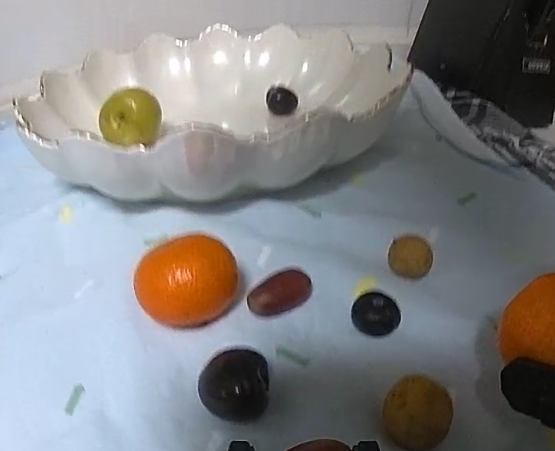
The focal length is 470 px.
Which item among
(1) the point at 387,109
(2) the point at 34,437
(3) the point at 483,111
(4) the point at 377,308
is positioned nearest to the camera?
(2) the point at 34,437

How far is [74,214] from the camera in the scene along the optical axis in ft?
0.945

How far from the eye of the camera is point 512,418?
15.7 cm

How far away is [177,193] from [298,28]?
1.060 ft

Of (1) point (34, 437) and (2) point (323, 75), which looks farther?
(2) point (323, 75)

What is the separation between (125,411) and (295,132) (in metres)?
0.150

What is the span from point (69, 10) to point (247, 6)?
0.180 m

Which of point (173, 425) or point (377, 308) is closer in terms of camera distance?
point (173, 425)

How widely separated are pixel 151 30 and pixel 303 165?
0.286 metres

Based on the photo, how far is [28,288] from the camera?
232 millimetres

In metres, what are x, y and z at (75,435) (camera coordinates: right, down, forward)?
(-0.080, 0.077, 0.158)

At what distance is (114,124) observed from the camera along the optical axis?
32.8 cm

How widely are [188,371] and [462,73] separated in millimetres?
408

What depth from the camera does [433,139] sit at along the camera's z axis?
14.53 inches

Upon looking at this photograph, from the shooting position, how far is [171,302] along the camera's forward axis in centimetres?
19.0

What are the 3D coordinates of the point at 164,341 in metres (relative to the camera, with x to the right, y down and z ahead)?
(-0.050, 0.049, 0.197)

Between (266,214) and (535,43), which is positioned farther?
(535,43)

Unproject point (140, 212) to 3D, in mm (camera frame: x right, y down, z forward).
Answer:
(-84, -10, 285)

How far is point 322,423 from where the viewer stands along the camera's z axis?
161mm

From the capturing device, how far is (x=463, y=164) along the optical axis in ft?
1.084

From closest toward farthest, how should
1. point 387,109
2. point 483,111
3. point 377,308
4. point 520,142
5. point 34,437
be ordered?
point 34,437
point 377,308
point 387,109
point 520,142
point 483,111

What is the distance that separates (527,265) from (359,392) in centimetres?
12.9

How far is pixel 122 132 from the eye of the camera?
1.083 feet
